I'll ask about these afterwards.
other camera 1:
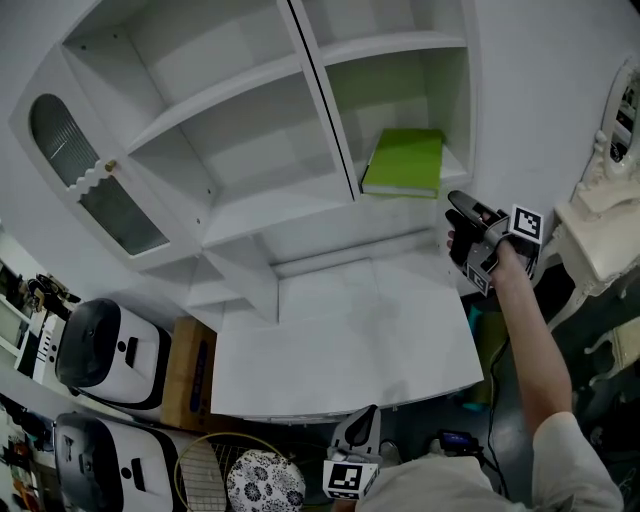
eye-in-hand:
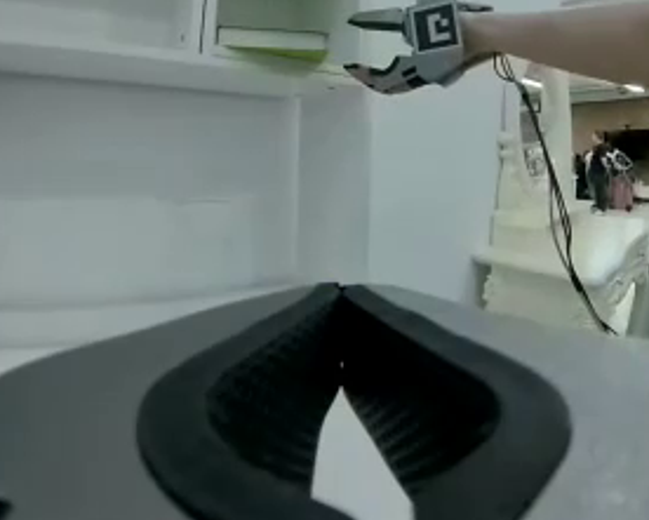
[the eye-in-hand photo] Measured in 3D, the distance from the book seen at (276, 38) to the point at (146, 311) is 56.4 cm.
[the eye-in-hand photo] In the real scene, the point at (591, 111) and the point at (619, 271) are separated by 597.8 cm, point to point.
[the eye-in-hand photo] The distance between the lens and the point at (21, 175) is 51.5 cm.
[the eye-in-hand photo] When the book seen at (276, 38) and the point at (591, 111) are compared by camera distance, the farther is the point at (591, 111).
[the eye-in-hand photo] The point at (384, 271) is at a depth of 99.4 cm.
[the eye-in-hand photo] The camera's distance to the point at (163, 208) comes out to 66.7 cm.
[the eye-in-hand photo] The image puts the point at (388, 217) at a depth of 95.8 cm.
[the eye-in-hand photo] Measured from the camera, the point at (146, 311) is 69.4 cm away.
